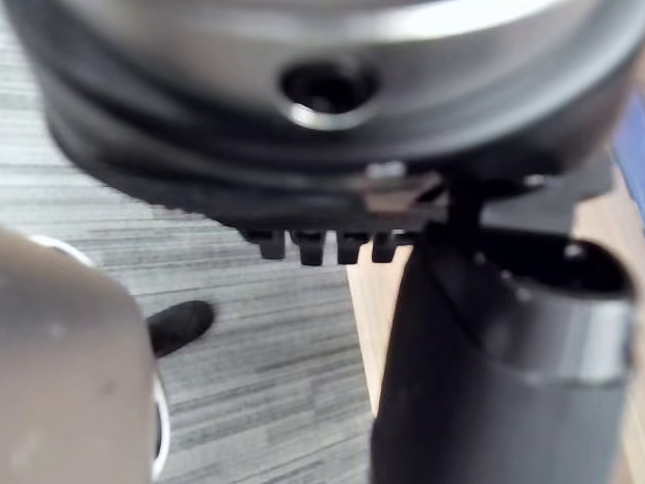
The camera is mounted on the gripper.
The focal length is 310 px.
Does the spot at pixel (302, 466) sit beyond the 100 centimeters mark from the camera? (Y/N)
N

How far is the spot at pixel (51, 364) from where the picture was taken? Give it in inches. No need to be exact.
Approximately 3 inches.

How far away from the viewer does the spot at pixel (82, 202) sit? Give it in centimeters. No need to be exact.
Depth: 50 centimeters.

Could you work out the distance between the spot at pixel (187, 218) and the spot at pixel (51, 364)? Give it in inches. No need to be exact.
That's roughly 19 inches.

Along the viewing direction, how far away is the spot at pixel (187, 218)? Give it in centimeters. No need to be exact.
Looks like 55 centimeters.

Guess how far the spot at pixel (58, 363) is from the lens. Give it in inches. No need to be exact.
4 inches.

